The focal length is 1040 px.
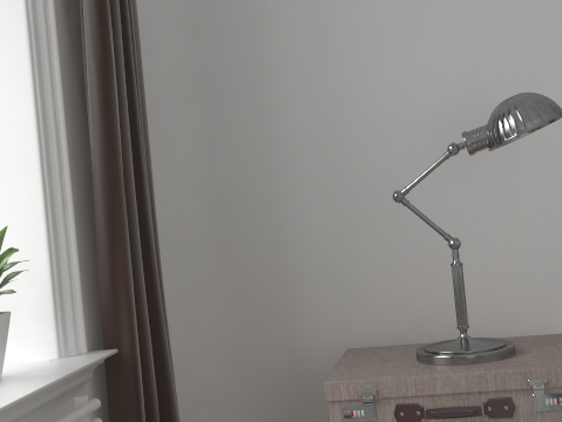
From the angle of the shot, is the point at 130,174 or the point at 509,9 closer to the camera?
the point at 130,174

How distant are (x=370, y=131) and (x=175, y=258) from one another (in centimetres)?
78

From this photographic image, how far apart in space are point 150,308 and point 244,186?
636mm

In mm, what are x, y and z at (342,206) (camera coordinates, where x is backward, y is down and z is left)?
(-3389, -14, -199)

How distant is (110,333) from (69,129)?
1.84 feet

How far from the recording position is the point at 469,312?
3.33 meters

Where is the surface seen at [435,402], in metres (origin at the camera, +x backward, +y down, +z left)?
(-2.65, 0.48, -0.39)

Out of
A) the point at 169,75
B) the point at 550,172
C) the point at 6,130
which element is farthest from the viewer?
the point at 169,75

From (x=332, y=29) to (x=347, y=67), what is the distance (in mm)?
133

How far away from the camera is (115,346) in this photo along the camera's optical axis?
2.80 m

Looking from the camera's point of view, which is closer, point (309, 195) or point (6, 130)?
point (6, 130)

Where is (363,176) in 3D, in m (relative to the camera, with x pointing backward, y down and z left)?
(-3.37, -0.11, -0.27)

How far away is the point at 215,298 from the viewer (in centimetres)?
348

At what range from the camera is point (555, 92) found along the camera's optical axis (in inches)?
128

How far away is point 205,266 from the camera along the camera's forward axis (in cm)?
348

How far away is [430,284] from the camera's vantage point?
3.35 metres

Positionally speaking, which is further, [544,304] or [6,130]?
[544,304]

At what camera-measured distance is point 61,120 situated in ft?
9.01

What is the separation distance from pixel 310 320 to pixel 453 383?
86 cm

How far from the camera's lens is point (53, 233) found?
8.88 feet

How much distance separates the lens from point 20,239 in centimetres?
271

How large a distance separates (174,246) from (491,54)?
1.22m

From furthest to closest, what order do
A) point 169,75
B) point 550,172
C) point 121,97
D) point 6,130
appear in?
point 169,75
point 550,172
point 121,97
point 6,130
